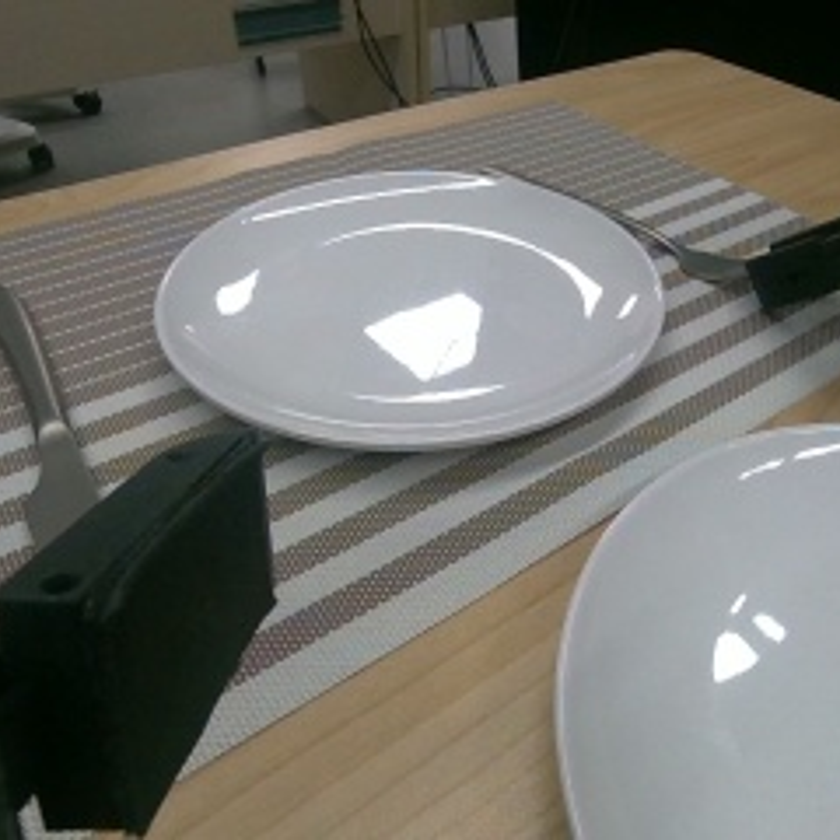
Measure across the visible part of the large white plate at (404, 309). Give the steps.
Actual span ≈ 19.5 cm
Edges: (155, 309), (663, 309)
Apparent span = 663 - 155 = 508 px
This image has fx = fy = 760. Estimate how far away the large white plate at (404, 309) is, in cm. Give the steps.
Distance = focal length × actual span / apparent span = 760 × 19.5 / 508 = 29.2 cm
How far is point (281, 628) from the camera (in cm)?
20.7
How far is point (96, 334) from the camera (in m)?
0.303
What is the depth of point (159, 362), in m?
0.291
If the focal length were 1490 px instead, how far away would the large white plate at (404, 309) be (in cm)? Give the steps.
Distance = focal length × actual span / apparent span = 1490 × 19.5 / 508 = 57.2 cm
